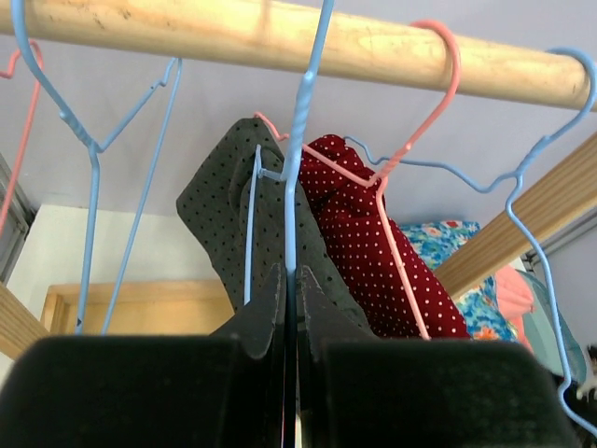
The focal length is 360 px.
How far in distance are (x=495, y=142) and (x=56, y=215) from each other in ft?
2.665

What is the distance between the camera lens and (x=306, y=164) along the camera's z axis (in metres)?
0.462

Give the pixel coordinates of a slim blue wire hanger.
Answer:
[298, 121]

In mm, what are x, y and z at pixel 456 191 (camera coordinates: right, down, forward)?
(318, -72, 735)

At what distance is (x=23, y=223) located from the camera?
2.193 ft

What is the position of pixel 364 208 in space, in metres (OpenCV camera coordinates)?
(0.073, -0.021, 0.415)

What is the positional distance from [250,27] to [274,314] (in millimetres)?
111

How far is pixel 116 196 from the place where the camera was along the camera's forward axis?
2.239 ft

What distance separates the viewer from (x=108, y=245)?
2.215 ft

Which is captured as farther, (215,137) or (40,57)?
(215,137)

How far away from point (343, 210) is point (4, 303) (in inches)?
14.51

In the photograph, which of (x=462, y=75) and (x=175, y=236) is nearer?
(x=462, y=75)

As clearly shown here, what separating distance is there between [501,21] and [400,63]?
41.3cm

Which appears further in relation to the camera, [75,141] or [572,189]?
[75,141]

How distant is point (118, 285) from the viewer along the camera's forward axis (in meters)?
0.582

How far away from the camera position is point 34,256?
629mm

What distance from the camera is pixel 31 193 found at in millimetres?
658

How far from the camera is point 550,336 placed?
2.418ft
